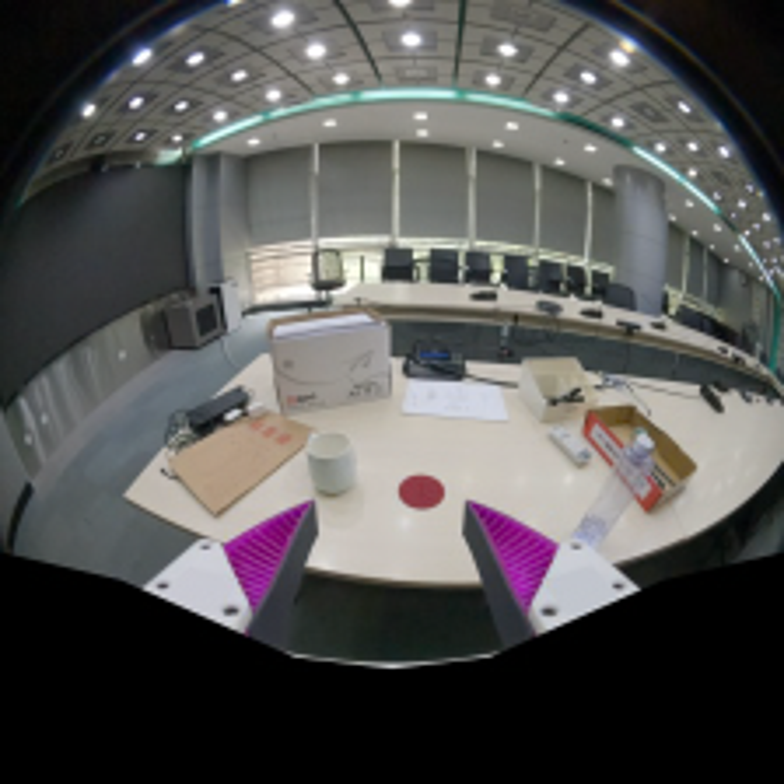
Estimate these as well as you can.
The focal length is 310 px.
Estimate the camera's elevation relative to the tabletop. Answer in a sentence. It's 45 cm up.
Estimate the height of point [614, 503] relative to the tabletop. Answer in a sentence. It's 14 cm up.
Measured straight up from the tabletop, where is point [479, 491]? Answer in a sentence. Its height is 0 cm.
